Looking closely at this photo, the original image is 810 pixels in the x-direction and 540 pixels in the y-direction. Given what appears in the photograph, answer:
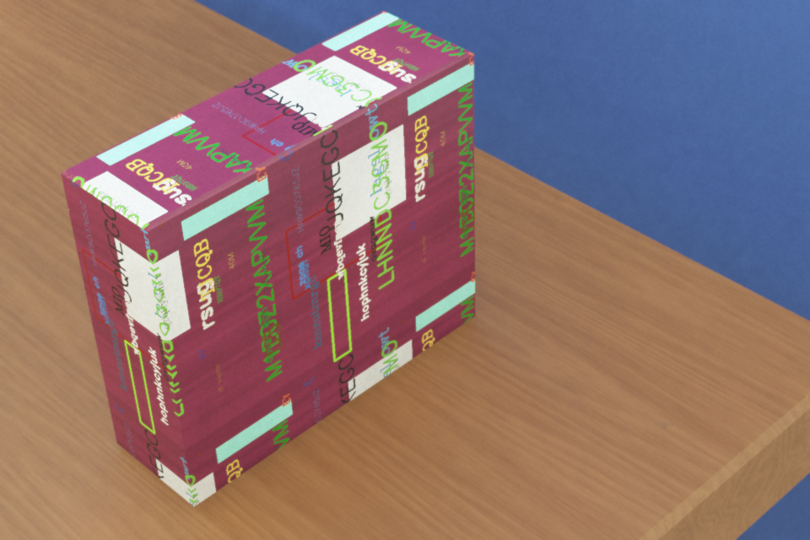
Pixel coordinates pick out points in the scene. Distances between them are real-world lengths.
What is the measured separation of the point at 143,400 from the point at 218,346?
2.4cm

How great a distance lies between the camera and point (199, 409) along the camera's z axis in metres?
0.323

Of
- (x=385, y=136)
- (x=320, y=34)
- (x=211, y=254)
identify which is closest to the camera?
(x=211, y=254)

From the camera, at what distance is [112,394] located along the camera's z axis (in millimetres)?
340

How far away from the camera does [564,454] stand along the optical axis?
1.134ft

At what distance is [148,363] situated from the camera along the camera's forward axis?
318 mm

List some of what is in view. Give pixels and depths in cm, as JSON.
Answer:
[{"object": "box", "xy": [279, 248], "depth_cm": 31.9}]

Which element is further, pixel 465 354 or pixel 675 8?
pixel 675 8

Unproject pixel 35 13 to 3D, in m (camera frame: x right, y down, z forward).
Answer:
(-0.125, -0.086, 0.517)

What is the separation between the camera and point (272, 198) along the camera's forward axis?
1.018ft

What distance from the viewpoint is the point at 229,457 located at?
13.27 inches

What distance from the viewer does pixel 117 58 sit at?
19.36 inches

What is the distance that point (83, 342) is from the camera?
0.382 metres

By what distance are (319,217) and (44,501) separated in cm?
8.9

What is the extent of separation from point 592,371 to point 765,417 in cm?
4.2

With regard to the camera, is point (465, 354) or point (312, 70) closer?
point (312, 70)

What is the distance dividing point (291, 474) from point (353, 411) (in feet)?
0.079

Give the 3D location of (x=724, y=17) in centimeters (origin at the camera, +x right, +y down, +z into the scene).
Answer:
(9.0, -7.1, 43.2)
